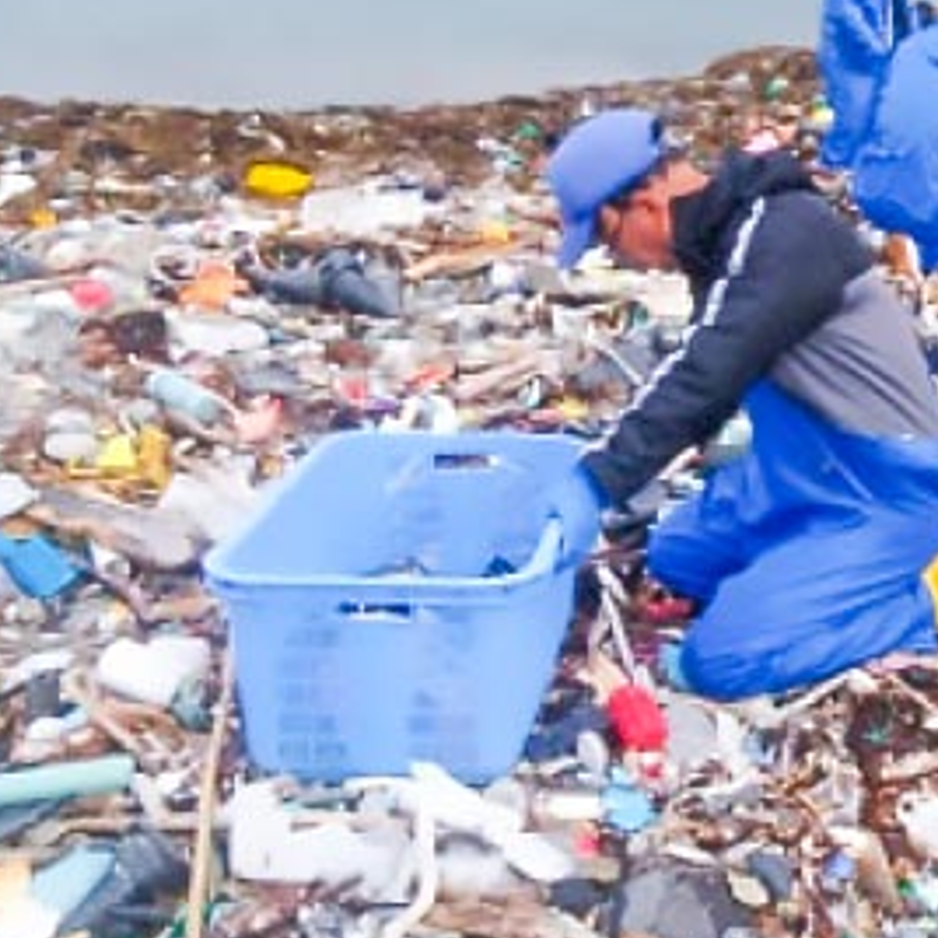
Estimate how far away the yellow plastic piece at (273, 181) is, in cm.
878.9
